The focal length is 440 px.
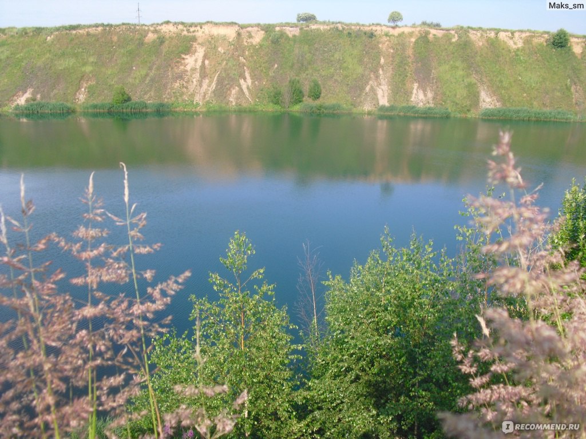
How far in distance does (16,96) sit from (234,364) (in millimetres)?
64878

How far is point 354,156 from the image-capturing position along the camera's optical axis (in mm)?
34969

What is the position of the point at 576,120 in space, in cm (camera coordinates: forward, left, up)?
(5788, -3760, 1316)

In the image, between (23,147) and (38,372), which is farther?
(23,147)

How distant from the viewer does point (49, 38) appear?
6562cm

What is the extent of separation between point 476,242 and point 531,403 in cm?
664

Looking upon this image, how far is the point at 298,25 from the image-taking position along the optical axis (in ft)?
237

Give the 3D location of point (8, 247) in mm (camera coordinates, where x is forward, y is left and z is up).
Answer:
(2354, 1535, -153)

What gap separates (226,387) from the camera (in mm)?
3895

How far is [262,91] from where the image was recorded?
6500 cm

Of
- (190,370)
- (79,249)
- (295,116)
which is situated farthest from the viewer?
(295,116)

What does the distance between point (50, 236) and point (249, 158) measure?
31397 mm

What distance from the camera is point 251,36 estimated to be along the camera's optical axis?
70062mm

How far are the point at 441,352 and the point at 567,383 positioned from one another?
4.75 m

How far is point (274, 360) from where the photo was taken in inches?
299

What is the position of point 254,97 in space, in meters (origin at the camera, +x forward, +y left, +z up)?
(64.50, 5.71, 18.05)

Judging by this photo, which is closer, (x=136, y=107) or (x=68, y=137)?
(x=68, y=137)

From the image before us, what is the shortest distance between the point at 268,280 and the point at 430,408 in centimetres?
874

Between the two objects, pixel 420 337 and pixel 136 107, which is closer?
pixel 420 337

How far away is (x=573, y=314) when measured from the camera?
11.8ft

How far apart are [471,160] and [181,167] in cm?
2199

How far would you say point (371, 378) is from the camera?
770cm

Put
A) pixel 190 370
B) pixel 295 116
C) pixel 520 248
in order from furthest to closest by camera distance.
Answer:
1. pixel 295 116
2. pixel 190 370
3. pixel 520 248
